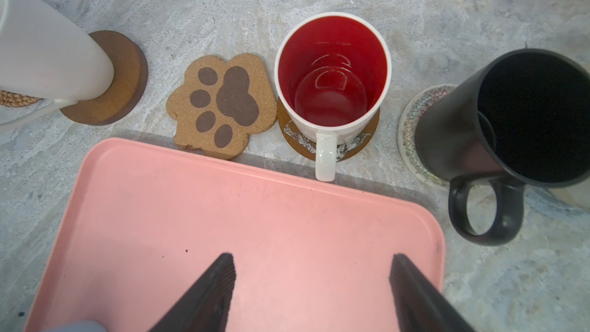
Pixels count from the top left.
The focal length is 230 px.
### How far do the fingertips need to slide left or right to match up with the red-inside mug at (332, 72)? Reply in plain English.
To be in line with the red-inside mug at (332, 72), the fingertips should slide 1.5 cm right.

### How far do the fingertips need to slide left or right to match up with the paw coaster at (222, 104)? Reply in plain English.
To be in line with the paw coaster at (222, 104), the fingertips should slide 11.0 cm left.

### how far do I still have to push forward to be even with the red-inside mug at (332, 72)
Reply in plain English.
In the pointing direction, the distance still to close between the jaws and the red-inside mug at (332, 72) is 17.4 cm.

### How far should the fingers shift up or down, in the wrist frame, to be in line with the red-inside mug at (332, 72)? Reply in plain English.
In the wrist view, the vertical jog that puts the tool tip in line with the red-inside mug at (332, 72) is 3.6 cm up.

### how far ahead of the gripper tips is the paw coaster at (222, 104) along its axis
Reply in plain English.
The forward distance from the fingertips along the tool axis to the paw coaster at (222, 104) is 19.3 cm.

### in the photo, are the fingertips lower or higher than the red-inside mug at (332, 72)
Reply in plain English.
The fingertips are lower in the photo.

